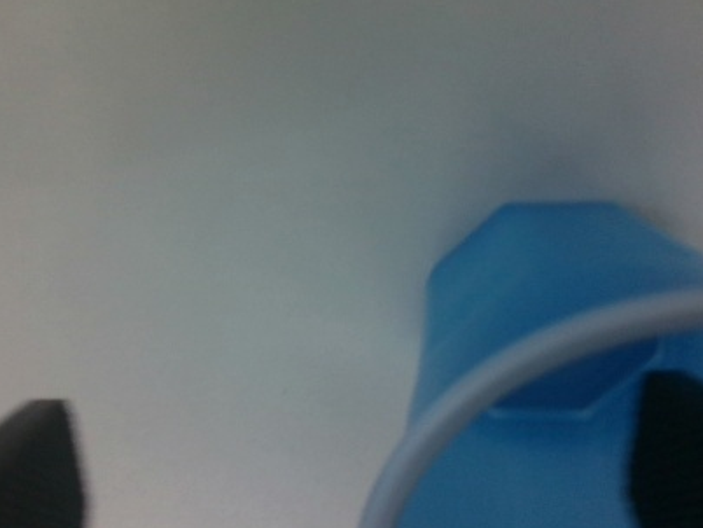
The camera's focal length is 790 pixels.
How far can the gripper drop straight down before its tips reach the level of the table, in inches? The tips are 1.6 inches up.
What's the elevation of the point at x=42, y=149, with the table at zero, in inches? It's 0.0 inches up.
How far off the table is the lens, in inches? The camera is at 5.6 inches.
